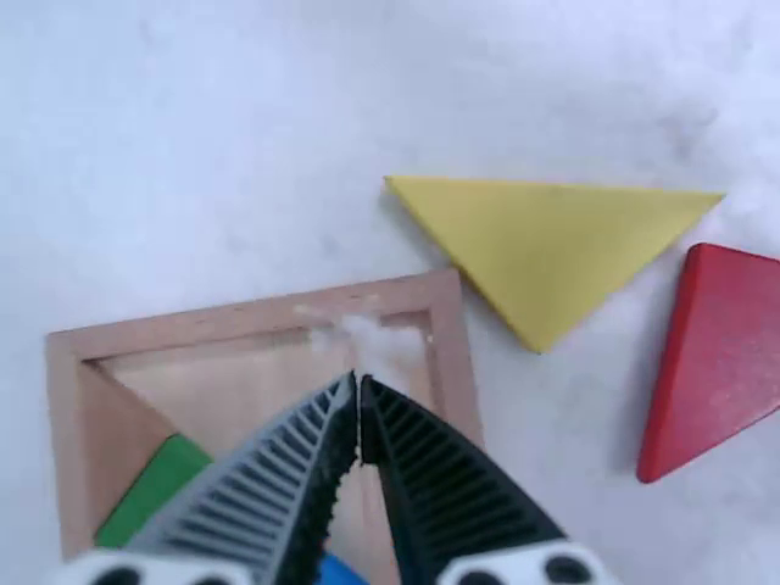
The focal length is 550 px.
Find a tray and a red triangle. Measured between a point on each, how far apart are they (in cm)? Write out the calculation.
Tray: at (244, 319), depth ≈ 16.5 cm
Red triangle: at (718, 360), depth ≈ 14.9 cm
Difference in the image plane ≈ 13.3 cm
Depth difference = 16.5 - 14.9 = 1.6 cm
Total distance = sqrt(difference in the image plane^2 + depth difference^2) = sqrt(13.3^2 + 1.6^2) = 13.4 cm
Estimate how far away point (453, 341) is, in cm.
16.0
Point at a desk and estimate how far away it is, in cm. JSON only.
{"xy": [182, 121], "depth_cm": 17.3}
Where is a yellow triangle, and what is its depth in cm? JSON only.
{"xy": [553, 250], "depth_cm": 15.6}
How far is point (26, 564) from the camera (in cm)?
16.3
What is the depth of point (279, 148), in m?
0.170
